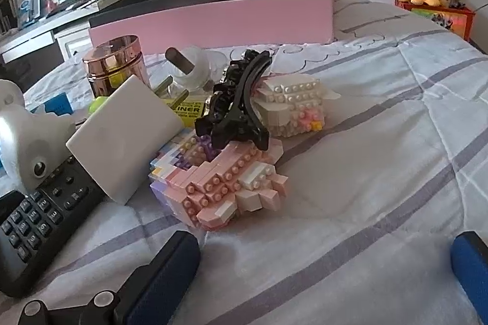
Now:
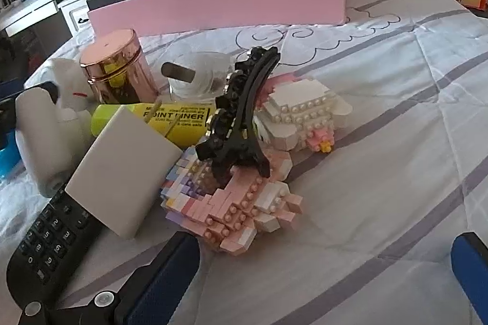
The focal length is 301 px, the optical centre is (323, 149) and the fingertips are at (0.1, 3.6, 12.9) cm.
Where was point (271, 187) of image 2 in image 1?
[257, 165]
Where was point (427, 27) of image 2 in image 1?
[410, 42]
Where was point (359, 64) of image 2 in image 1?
[346, 71]
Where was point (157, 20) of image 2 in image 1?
[155, 39]
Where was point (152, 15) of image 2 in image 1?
[150, 33]
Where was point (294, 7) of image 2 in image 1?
[284, 27]
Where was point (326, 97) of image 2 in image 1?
[316, 83]
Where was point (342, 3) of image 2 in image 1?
[330, 23]
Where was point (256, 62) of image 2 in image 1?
[250, 61]
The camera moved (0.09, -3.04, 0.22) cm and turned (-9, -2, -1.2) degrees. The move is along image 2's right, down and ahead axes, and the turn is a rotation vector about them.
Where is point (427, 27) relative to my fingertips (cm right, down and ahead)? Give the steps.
Match in image 1: (410, 42)
Lens distortion: too large to triangulate
Depth by eye ≈ 23.8 cm
Right of the camera ≈ 9.1 cm
Down from the camera ≈ -10.8 cm
Offset = (right, down, depth) - fingertips = (9.1, -10.8, 23.8) - (0.1, 3.6, 12.9) = (9.0, -14.4, 10.9) cm
Is that point where the fingertips would close? no
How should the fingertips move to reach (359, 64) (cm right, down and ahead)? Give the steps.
Match in image 1: (346, 71)
Lens distortion: small
With the camera's turn undone = (346, 71) rotated by (9, 2, 1.2) degrees = (360, 18)
Disparity in y = 18 - 64 = -46 px
Pixels from centre = 18 - 149 = -131 px
Depth = (focal length · move down - pixels from centre · move ahead) / disparity = (301 · (-3.04) - (-131) · 0.22) / (-46) = (-915.04 - (-28.82)) / (-46) = -886.22 / (-46) = 19.3 cm
Right of the camera ≈ 2.4 cm
Down from the camera ≈ -5.6 cm
Offset = (right, down, depth) - fingertips = (2.4, -5.6, 19.3) - (0.1, 3.6, 12.9) = (2.3, -9.2, 6.4) cm
Is that point where the fingertips would close? no
